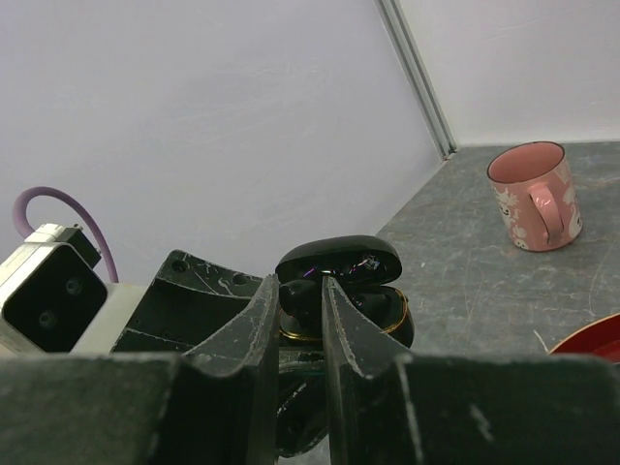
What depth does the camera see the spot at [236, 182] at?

654 mm

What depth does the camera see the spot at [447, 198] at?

701 mm

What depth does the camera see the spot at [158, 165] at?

585 mm

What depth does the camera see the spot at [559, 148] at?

443 mm

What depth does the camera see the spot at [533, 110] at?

681 mm

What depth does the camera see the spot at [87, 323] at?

184 mm

